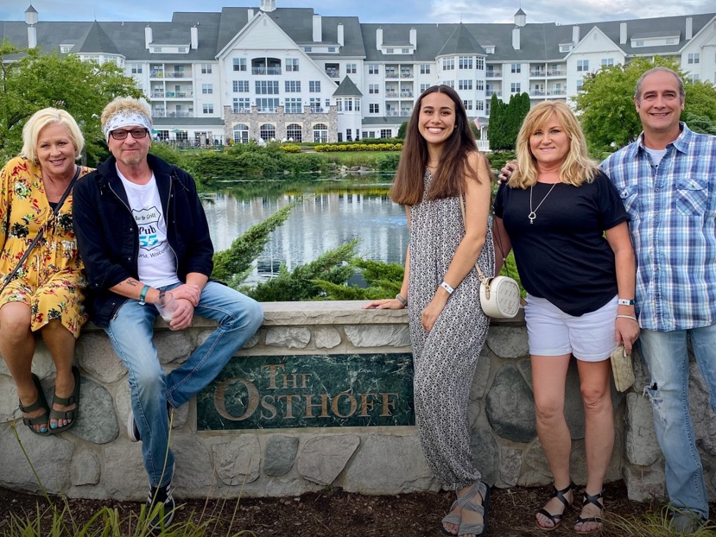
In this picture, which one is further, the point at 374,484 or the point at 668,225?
the point at 374,484

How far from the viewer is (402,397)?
3.40 m

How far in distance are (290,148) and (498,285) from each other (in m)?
48.8

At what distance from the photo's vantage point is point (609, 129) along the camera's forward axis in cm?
3365

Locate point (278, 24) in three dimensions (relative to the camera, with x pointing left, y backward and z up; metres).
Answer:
(7.33, -65.63, 22.53)

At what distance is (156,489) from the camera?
3.06 metres

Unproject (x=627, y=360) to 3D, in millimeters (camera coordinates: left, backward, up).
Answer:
(-1110, -2912, -379)

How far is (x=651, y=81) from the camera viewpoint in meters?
2.87

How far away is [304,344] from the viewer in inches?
132

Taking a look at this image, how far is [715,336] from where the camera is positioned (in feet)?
9.18

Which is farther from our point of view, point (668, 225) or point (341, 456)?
point (341, 456)

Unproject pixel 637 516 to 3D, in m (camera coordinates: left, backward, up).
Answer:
(-1.22, -3.09, -1.08)

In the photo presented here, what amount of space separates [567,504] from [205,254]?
1.98 metres

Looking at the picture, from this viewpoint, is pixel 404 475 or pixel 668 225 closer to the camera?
pixel 668 225

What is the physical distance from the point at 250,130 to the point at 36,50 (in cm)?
3123

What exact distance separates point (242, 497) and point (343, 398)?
676 mm

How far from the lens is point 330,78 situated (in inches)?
2465

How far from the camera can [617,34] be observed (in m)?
65.1

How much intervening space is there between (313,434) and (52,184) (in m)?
1.67

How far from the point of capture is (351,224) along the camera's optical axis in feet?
51.8

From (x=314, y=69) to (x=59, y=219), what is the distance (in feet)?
200
